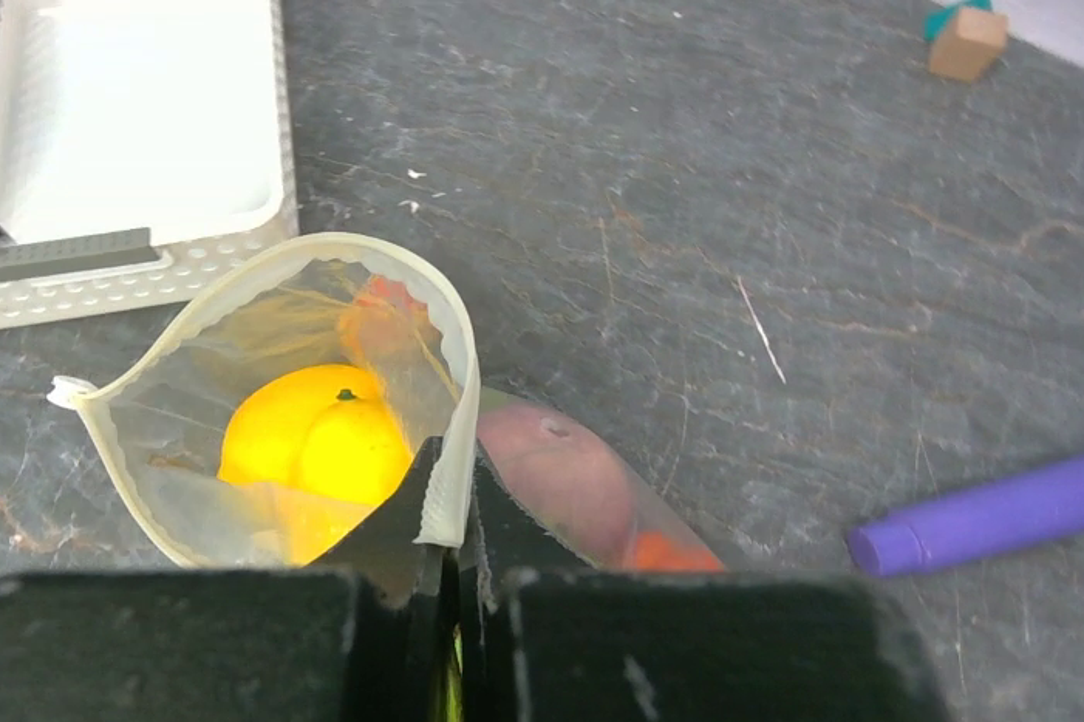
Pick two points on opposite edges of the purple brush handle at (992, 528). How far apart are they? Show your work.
Actual size ≈ 3.1 cm
Opposite edges: (980, 486), (999, 552)
Size in the image = sqrt((999 - 980)^2 + (552 - 486)^2) = 69 px
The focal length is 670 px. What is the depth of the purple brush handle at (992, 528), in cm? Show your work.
Depth = focal length * actual size / size in the image = 670 * 3.1 / 69 = 30.1 cm
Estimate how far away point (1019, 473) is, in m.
0.349
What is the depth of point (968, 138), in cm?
43.3
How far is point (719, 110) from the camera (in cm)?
44.5
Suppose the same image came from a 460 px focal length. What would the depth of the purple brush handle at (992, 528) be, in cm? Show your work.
Depth = focal length * actual size / size in the image = 460 * 3.1 / 69 = 20.7 cm
